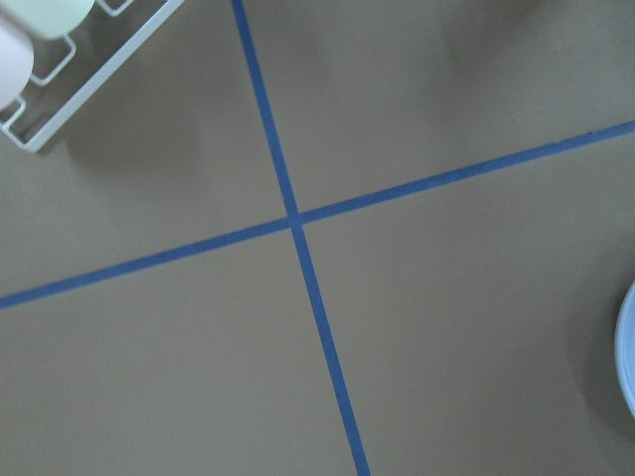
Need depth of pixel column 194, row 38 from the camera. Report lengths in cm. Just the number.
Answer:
41.7
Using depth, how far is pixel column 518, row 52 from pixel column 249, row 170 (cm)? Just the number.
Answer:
26.1
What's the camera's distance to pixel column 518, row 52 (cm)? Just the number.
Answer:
41.0
